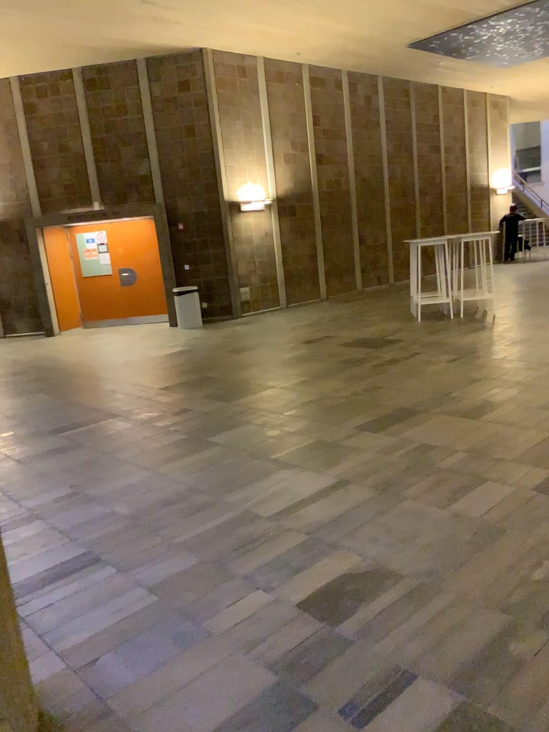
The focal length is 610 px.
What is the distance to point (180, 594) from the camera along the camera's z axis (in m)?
2.53

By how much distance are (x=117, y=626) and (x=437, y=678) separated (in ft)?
3.93

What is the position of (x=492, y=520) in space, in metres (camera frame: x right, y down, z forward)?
(1.04, 0.77, 2.89)

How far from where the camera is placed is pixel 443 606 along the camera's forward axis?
2.29 m

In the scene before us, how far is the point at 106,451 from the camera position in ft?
14.5

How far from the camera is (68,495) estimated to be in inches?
146

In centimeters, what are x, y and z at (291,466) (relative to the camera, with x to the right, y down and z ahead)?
(12, 69, 386)

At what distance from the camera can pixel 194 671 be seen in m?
2.06

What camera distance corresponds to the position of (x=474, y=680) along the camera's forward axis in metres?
1.90

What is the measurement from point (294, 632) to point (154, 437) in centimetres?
267

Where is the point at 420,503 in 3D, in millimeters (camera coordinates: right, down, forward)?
(762, 753, 3148)

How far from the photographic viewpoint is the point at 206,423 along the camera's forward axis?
4910mm

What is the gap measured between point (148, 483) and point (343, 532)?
1.40 m

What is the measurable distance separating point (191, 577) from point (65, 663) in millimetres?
633

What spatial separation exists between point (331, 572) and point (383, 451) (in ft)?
4.74

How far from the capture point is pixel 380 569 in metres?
2.58

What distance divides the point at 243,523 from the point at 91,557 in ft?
2.48

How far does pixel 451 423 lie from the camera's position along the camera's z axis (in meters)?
4.31
